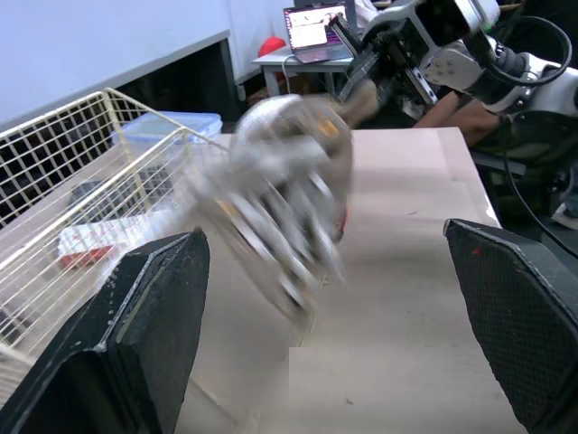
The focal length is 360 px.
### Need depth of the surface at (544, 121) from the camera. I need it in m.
It's 0.379 m away.

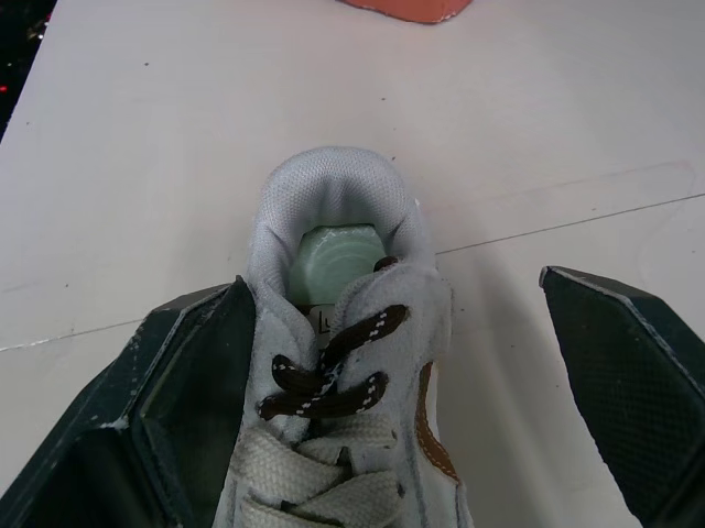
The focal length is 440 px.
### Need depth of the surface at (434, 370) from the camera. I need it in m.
It's 0.099 m away.

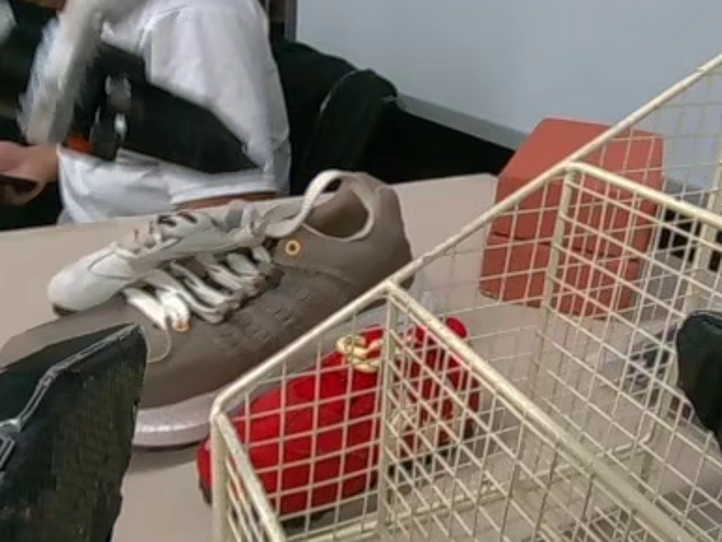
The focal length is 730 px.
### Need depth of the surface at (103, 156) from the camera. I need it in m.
It's 0.338 m away.

